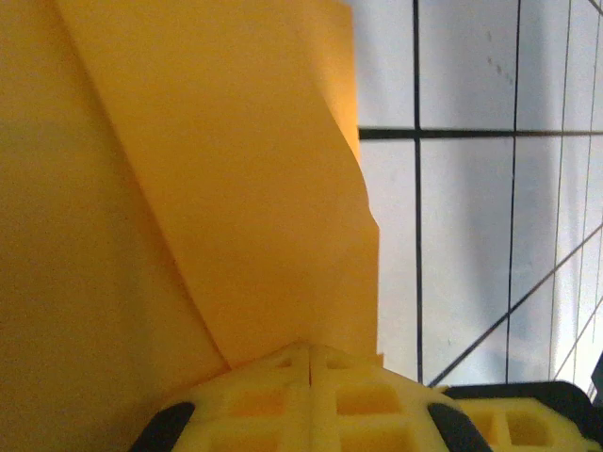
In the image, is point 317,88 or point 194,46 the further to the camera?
point 317,88

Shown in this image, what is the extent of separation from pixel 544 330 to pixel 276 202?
27.4cm

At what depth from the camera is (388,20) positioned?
4.37 inches

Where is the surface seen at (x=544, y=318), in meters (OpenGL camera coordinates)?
(0.178, -0.066, -0.268)

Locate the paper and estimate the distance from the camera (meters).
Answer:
(217,188), 0.075 meters

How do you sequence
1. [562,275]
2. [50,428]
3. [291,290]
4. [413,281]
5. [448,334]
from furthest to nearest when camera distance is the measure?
[562,275], [448,334], [413,281], [291,290], [50,428]

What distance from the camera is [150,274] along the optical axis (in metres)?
0.068

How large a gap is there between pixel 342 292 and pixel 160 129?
0.063 m

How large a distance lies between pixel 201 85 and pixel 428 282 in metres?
0.109

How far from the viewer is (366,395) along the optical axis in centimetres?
7.2

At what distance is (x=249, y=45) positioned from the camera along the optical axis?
0.252ft

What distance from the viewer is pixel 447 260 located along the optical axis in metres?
0.152

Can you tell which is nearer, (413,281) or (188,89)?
(188,89)

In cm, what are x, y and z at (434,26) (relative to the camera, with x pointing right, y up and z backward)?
(4.7, 7.1, -13.0)

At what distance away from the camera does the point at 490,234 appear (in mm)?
182

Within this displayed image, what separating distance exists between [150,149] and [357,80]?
2.50 inches

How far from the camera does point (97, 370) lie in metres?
0.063

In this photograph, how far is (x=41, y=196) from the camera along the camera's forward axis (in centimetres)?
5.6
